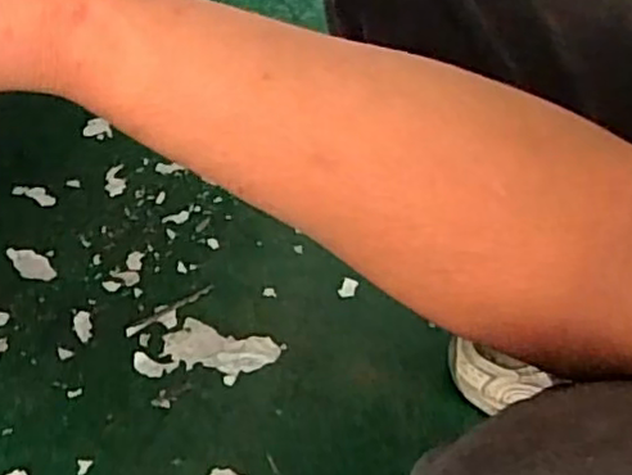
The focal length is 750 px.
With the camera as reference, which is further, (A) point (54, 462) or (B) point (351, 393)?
(B) point (351, 393)

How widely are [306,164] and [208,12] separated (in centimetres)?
6.8

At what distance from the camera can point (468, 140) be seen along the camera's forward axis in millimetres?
273

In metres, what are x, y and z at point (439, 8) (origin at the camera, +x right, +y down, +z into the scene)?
(0.071, -0.132, 0.433)

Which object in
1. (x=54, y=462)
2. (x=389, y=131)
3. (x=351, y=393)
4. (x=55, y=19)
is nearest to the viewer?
(x=55, y=19)

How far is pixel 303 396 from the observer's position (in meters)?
0.683

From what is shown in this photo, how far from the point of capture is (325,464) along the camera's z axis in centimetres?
64.2

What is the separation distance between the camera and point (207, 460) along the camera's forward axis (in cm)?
63.2

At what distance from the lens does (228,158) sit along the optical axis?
10.58 inches

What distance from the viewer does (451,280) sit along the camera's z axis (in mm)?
282

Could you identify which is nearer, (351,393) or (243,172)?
(243,172)

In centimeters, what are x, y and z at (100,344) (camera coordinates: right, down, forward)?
(-19.7, 9.8, 68.7)

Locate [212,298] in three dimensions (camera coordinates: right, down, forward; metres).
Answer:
(-0.101, 0.059, 0.738)

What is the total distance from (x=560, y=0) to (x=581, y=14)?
14mm

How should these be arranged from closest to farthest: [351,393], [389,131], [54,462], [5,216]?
[389,131]
[54,462]
[351,393]
[5,216]

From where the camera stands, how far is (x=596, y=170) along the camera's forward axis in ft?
0.934

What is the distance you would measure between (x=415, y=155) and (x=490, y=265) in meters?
0.047

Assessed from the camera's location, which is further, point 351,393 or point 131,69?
point 351,393

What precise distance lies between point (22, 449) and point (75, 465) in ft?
0.149

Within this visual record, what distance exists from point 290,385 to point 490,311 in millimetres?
425

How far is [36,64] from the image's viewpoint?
0.249 m

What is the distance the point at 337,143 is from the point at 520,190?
67 millimetres

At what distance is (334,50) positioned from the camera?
0.931ft
